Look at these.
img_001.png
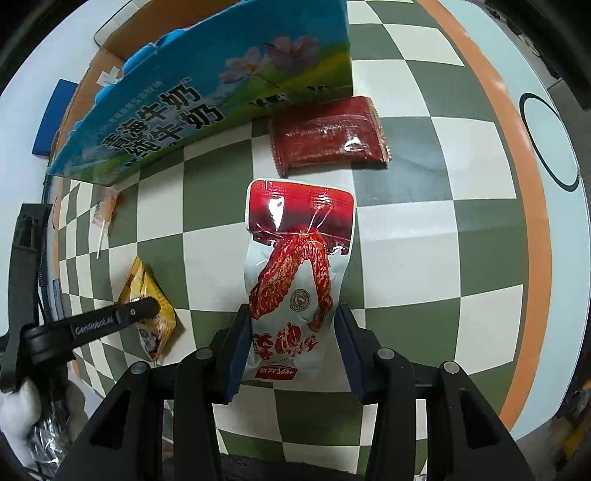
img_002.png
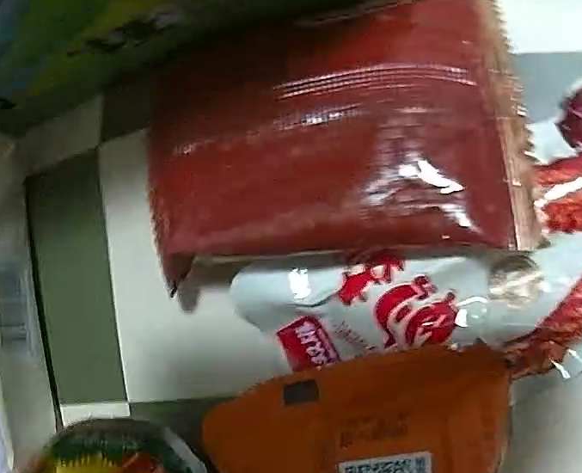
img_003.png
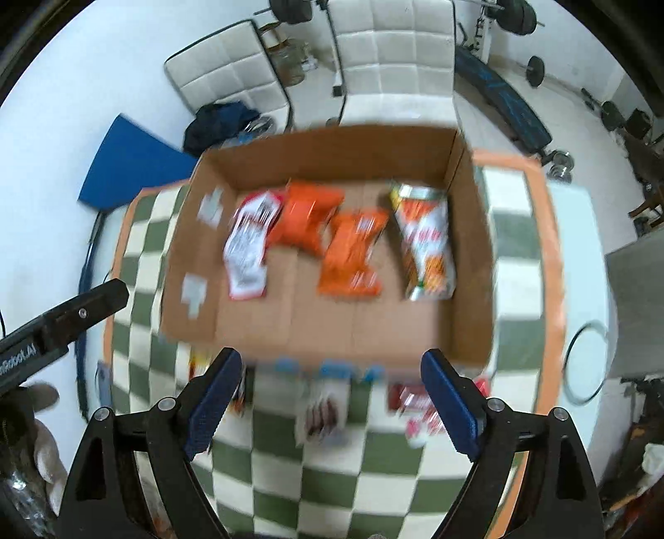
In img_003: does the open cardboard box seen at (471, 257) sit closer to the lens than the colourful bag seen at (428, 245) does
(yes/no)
Yes.
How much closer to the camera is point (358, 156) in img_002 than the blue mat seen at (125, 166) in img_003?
16.2 in.
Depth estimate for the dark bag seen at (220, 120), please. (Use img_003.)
28.9 in.
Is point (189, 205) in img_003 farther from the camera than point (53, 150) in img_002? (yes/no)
Yes.
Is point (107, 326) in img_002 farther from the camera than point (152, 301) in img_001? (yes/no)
No.
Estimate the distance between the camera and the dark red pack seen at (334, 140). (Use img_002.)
3.9 in.
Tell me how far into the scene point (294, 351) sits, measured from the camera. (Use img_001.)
4.4 in.
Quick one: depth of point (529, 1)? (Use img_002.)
3.9 in.
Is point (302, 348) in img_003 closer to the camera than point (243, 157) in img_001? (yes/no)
No.
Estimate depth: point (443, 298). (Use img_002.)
3.8 in.
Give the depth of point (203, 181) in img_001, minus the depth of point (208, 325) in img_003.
-5.1 in.
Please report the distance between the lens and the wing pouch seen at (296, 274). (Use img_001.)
4.3 in.
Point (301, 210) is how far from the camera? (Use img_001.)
4.5 in.
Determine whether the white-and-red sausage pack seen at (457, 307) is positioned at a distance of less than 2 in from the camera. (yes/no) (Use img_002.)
No.
